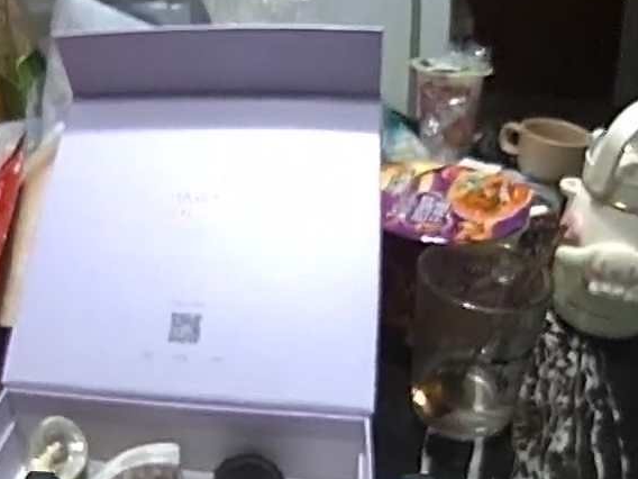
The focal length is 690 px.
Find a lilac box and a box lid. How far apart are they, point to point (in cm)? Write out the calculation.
Lilac box: pixel (202, 279), depth ≈ 41.4 cm
Box lid: pixel (209, 223), depth ≈ 42.8 cm
Gap across the image ≈ 3.6 cm
Depth gap = 42.8 − 41.4 = 1.4 cm
Straight-line distance = √(gap across the image² + depth gap²) = √(3.6² + 1.4²) = 3.9 cm
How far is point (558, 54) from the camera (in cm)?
328.2
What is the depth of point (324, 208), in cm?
42.1
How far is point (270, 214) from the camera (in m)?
0.425
